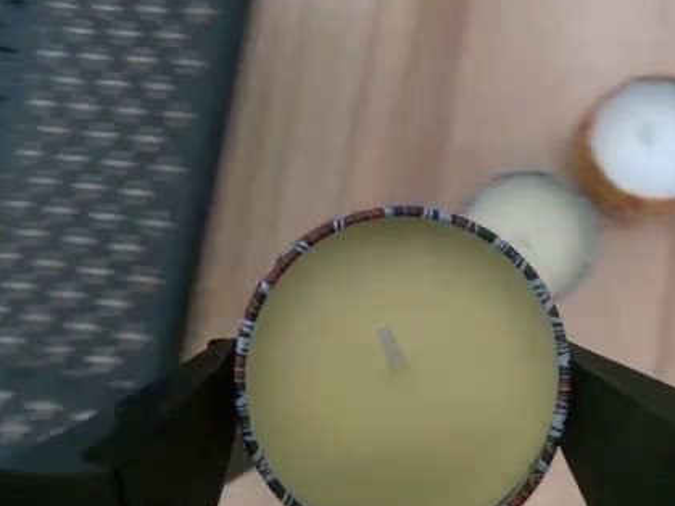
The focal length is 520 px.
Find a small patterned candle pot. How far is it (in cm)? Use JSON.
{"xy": [393, 377], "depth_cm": 9.4}
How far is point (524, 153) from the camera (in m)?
0.267
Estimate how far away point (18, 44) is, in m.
0.164
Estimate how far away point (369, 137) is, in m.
0.282
